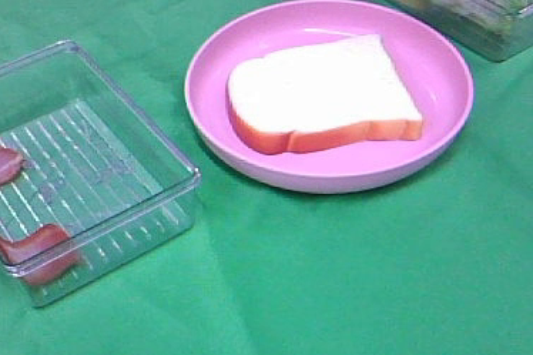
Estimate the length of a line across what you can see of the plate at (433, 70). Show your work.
True span ≈ 20.7 cm
Opposite edges: (185, 96), (472, 96)
Span in the image = 472 - 185 = 287 px
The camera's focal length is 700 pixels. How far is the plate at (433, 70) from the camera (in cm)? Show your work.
Distance from the camera = focal length · true span / span in the image = 700 · 20.7 / 287 = 50.5 cm
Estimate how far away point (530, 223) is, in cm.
46.4
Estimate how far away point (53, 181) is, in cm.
51.5
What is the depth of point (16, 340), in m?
0.43
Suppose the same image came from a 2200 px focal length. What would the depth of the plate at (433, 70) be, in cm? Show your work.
Distance from the camera = focal length · true span / span in the image = 2200 · 20.7 / 287 = 158.7 cm
